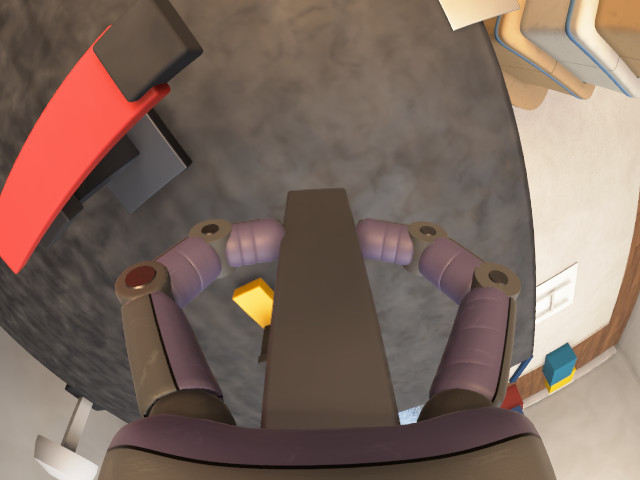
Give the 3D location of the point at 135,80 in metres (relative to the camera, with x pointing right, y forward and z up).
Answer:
(-0.064, 0.081, 0.055)

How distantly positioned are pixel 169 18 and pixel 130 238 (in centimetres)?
33.0

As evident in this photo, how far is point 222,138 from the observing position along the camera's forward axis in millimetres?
272

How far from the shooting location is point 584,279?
4.928 ft

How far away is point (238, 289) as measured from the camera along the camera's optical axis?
1.231 ft

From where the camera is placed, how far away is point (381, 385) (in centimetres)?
6.1

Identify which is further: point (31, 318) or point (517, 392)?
point (517, 392)

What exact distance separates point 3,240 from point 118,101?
0.14 meters

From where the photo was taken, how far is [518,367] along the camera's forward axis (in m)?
2.05

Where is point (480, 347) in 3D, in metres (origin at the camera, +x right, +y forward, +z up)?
(0.039, 0.063, -0.026)

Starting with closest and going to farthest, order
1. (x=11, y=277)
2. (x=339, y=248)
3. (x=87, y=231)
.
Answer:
(x=339, y=248), (x=87, y=231), (x=11, y=277)

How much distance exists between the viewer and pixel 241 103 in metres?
0.25

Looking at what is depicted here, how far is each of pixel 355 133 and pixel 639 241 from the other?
8.649ft

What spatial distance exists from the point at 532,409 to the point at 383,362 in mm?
3934

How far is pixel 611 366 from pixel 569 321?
1.74m

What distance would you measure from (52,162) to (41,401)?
2.35 meters

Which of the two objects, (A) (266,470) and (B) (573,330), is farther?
(B) (573,330)

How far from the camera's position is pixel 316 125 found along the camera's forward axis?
26.9 centimetres

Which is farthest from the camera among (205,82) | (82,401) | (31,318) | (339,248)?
(82,401)

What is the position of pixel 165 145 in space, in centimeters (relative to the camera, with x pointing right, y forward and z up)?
(-14.9, 25.4, 9.1)

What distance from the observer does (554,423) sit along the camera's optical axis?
218.8 cm

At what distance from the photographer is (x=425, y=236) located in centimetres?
10.8

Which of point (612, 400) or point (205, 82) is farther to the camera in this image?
point (612, 400)
